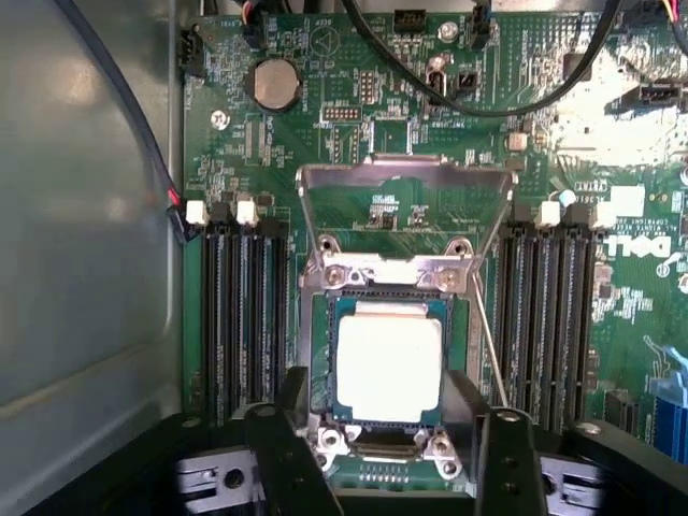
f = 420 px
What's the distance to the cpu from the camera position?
~175 millimeters
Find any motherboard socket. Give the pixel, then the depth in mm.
(324, 282), 178 millimeters
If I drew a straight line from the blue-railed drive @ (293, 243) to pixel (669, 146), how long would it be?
not visible
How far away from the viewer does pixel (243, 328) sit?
~186 millimeters
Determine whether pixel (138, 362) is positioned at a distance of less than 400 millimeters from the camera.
yes
